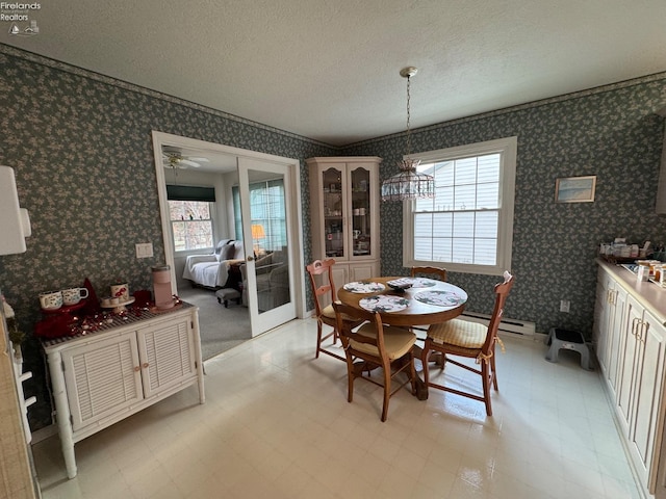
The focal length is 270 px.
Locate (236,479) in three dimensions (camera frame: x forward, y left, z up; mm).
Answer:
(1546, 542, -1299)

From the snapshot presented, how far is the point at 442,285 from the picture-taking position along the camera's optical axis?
8.59ft

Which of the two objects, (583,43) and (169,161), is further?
(169,161)

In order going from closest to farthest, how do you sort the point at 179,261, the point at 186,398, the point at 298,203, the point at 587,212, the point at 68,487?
the point at 68,487 < the point at 186,398 < the point at 587,212 < the point at 298,203 < the point at 179,261

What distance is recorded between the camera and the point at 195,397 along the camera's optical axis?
2.28m

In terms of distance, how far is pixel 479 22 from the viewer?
5.29 feet

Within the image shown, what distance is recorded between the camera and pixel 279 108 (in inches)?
110

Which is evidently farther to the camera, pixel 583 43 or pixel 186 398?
pixel 186 398

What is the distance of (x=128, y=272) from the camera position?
226 centimetres

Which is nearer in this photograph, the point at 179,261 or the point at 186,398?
the point at 186,398

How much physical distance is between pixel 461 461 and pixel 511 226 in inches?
95.4

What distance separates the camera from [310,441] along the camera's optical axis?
1794 millimetres

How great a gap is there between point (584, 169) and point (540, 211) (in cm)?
50

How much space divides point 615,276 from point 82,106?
4.05 m

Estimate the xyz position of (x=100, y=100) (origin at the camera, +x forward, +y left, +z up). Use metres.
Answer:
(2.06, 1.75, 1.12)

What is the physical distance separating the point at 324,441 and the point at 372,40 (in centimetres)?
260

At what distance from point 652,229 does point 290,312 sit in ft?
12.7

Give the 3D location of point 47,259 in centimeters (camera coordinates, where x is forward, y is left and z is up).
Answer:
(187, 195, -7)

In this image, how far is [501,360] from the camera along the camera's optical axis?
2.65m

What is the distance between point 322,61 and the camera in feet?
6.46

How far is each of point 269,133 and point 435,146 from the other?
2081mm

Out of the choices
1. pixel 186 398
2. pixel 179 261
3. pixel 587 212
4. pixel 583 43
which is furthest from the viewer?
pixel 179 261

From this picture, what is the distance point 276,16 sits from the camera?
1.52 meters
